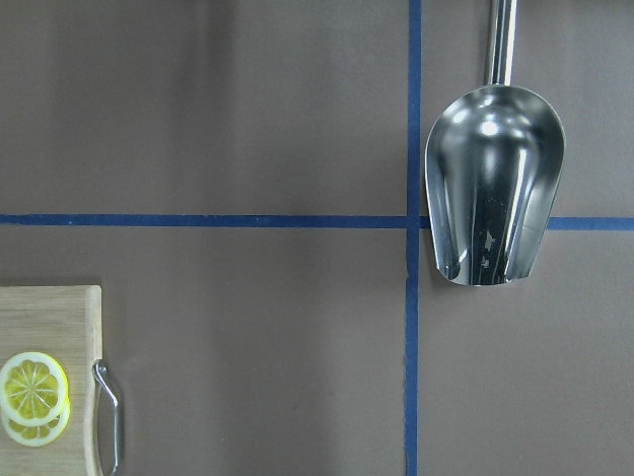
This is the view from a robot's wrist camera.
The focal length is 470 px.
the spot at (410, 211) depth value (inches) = 15.1
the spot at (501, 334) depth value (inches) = 14.8
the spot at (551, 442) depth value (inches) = 14.6
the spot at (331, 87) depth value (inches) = 15.4
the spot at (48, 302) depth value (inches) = 15.2
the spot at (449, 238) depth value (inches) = 14.3
